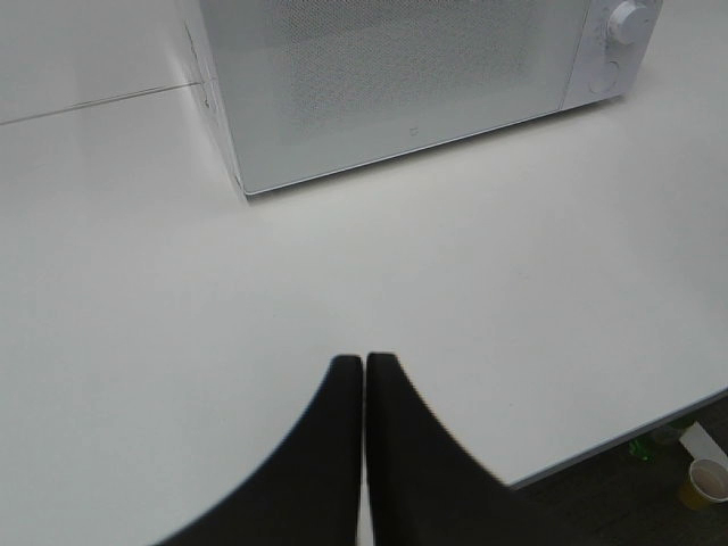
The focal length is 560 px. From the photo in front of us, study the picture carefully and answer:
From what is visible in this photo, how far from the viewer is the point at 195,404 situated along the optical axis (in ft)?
1.293

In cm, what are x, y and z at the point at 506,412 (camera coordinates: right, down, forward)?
(9.8, 11.2, 38.3)

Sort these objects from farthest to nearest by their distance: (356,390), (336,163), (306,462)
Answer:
(336,163) → (356,390) → (306,462)

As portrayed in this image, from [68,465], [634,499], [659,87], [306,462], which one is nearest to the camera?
[306,462]

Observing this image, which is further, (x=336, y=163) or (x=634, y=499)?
(x=634, y=499)

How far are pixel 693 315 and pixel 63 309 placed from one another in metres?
0.495

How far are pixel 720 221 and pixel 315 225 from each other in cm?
36.0

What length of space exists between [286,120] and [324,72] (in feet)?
0.171

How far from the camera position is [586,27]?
0.542 meters

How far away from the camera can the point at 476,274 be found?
0.467 metres

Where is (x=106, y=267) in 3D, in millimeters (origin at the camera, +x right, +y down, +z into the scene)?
(-219, 17, 485)

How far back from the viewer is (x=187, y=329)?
439 mm

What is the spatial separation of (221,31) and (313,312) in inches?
8.67

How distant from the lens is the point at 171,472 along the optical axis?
1.187 ft

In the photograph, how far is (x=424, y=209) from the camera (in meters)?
0.522

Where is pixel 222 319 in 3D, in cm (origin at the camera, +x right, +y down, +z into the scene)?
(-11.0, 5.6, 44.4)

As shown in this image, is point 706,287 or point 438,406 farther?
point 706,287

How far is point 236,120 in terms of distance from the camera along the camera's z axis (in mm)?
463

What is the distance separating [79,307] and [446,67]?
14.71 inches

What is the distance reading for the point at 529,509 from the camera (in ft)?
0.215

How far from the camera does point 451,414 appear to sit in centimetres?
38.3

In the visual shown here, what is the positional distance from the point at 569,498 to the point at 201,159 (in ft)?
2.863

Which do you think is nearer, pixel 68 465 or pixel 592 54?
pixel 68 465
